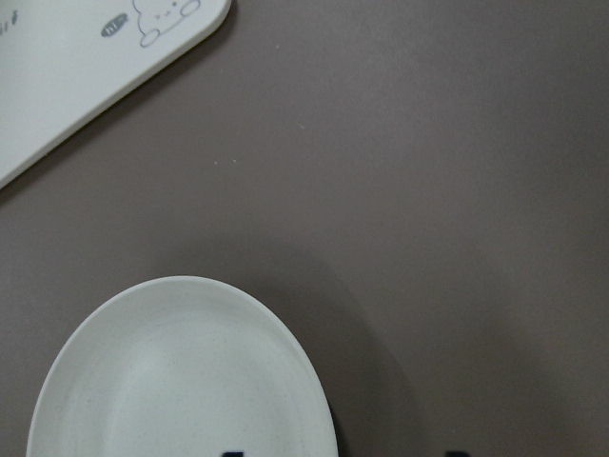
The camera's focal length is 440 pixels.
Find the depth of the spot at column 171, row 69. Report lengths in cm. Roughly is fine. Leave out the unit.
Answer:
34
depth from camera for the spot at column 226, row 231
Report lengths in cm. Roughly is fine. Leave out the unit.
Answer:
29
What's the depth of the spot at column 354, row 219 in this frame, in cm? Roughly is fine. Leave out the unit.
Answer:
27
The spot at column 134, row 242 is how far from the camera, in cm? Roughly is fine. Leave out the unit.
Answer:
31
Relative to the camera, is the spot at column 345, row 261 farther off than the spot at column 49, row 288?
Answer:
no
I want to know how far the spot at column 439, row 246 is from the camera. Report lengths in cm. Roughly is fine. Leave out the unit.
Answer:
25
